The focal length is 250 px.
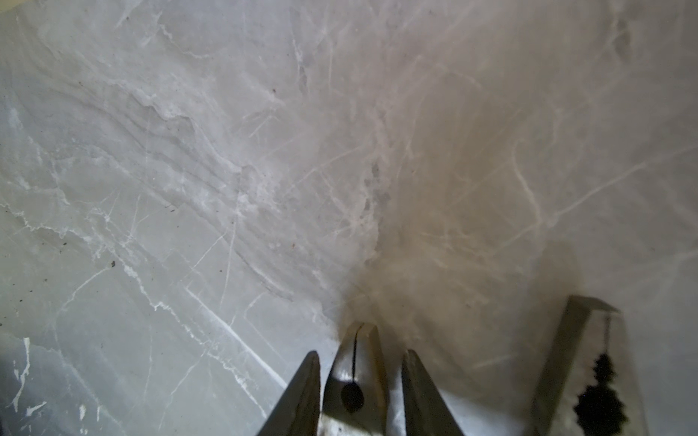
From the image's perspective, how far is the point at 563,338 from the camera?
7.5 cm

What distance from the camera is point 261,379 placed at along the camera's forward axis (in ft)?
0.393

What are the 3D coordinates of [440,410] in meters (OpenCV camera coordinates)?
(0.024, 0.048, 0.066)

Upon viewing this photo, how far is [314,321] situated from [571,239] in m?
0.098

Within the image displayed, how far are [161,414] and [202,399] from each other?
0.109 ft

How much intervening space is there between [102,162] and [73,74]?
0.184 feet

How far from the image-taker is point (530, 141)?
0.083 metres

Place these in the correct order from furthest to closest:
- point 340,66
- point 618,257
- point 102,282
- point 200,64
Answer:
point 102,282 → point 200,64 → point 340,66 → point 618,257

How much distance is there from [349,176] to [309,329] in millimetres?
64

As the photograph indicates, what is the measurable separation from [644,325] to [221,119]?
176 millimetres

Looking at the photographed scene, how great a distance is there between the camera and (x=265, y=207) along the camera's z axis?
0.384 feet

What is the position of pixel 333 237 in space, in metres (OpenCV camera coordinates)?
(-0.006, 0.008, 0.106)

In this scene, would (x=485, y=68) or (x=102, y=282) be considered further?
(x=102, y=282)

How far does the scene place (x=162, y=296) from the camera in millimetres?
140

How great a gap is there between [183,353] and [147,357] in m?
0.028

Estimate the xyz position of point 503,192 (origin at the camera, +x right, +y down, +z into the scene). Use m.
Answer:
(0.053, -0.008, 0.086)

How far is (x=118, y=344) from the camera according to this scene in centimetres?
15.3

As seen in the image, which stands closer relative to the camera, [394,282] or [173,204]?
[394,282]

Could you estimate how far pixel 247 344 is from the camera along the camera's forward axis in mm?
122

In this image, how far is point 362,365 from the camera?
3.33 inches

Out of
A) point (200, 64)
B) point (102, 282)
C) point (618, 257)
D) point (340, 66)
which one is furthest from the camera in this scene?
point (102, 282)

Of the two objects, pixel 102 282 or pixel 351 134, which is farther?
pixel 102 282

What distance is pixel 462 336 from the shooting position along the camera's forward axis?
91 millimetres
